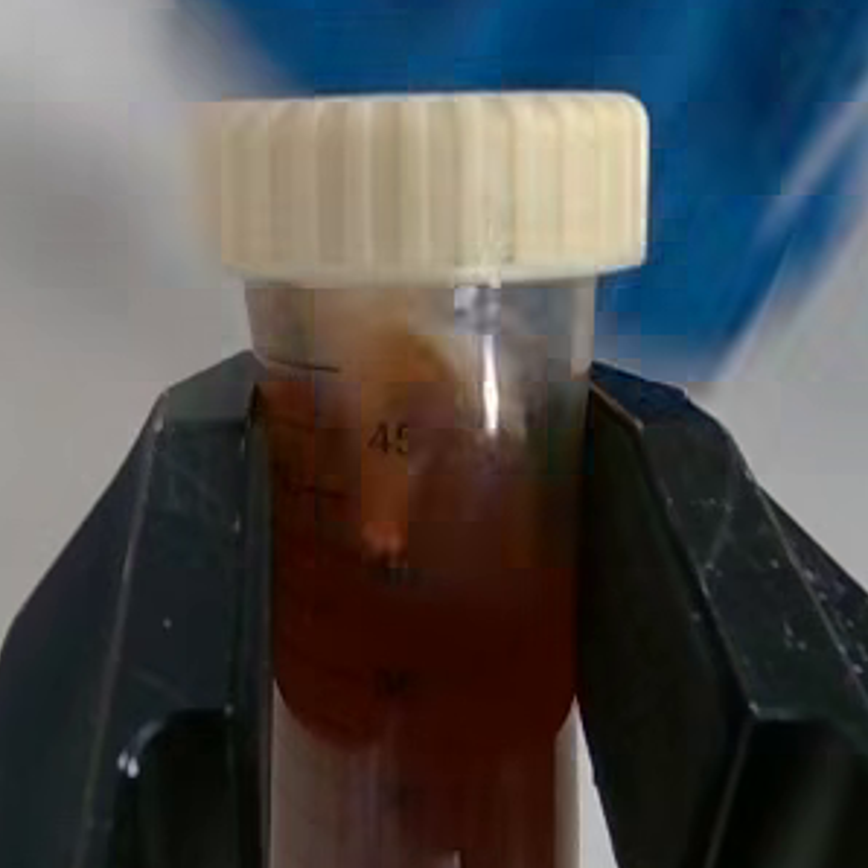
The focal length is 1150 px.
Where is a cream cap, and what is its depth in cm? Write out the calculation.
Location: (403, 187)
Endpoints: (202, 189), (645, 189)
Apparent span = 645 - 202 = 443 px
Real span ≈ 3.1 cm
Depth = focal length · real span / apparent span = 1150 · 3.1 / 443 = 8.0 cm
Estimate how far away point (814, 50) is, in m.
0.202
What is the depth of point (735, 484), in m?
0.074
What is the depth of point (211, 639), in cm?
6.1
